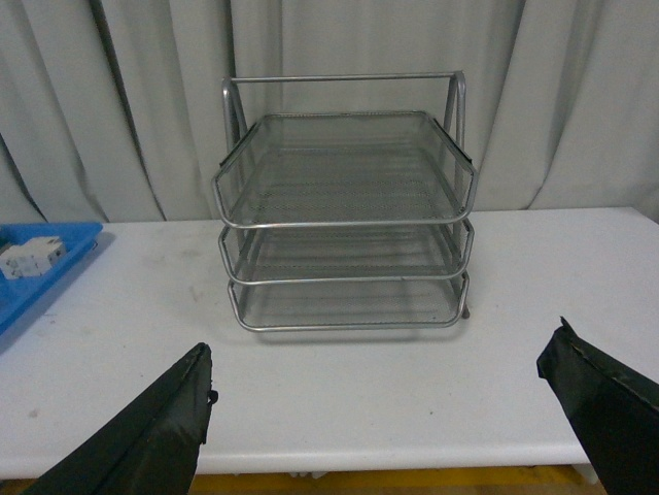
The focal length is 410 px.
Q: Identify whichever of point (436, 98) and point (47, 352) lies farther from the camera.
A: Point (436, 98) is farther.
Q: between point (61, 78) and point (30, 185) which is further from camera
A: It would be point (30, 185).
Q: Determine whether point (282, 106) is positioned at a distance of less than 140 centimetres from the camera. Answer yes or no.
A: Yes.
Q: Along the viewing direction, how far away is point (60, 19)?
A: 54.6 centimetres from the camera.
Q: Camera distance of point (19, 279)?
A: 59.4 centimetres or so.
